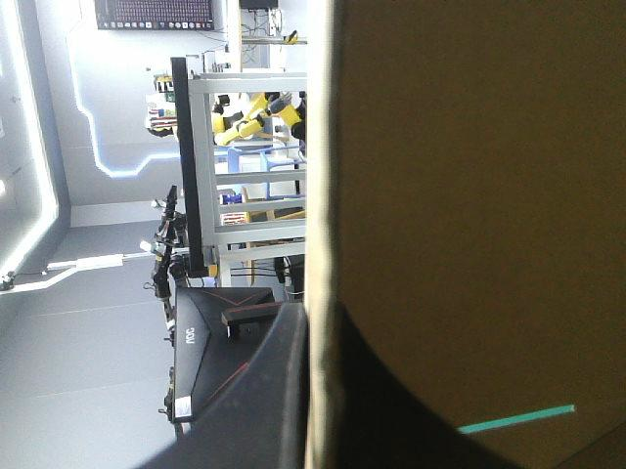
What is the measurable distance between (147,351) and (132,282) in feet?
3.01

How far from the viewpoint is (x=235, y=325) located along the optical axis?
1711 millimetres

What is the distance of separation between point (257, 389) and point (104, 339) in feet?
13.74

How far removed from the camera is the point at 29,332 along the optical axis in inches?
152.14

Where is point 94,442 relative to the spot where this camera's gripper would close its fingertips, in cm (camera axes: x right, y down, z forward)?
(-134.2, 142.1, 293.6)

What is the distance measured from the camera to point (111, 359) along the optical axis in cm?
364.4

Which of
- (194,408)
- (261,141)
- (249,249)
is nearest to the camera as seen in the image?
(194,408)

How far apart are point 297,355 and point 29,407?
3895 millimetres

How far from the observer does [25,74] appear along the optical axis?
447.4 centimetres

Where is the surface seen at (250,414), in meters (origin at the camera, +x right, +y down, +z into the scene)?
(-0.008, 0.030, 0.071)

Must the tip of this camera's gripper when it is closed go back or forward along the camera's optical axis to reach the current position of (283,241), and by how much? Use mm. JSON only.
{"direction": "forward", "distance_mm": 2198}

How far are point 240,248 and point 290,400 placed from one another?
88.09 inches

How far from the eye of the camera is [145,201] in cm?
544.3

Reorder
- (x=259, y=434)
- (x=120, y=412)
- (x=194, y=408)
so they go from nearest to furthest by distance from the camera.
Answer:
(x=259, y=434) → (x=194, y=408) → (x=120, y=412)

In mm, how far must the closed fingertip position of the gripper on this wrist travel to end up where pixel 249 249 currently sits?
2183

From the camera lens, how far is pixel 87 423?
10.385 feet

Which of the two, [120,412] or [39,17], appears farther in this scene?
[39,17]

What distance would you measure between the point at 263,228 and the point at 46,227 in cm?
356.4

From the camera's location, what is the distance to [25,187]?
4.66 m

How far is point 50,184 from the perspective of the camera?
4849 millimetres

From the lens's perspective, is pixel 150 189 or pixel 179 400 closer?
pixel 179 400

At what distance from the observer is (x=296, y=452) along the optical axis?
0.07m

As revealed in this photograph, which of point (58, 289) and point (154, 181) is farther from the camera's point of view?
point (154, 181)

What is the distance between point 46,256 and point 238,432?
5511mm

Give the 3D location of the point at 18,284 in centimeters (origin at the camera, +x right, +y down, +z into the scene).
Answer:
(-140.6, 36.1, 236.5)

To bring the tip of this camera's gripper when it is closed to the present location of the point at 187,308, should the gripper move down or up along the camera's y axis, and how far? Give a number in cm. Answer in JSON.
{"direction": "down", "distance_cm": 36.0}

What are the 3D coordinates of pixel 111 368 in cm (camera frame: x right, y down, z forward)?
(-144.7, 116.2, 356.9)
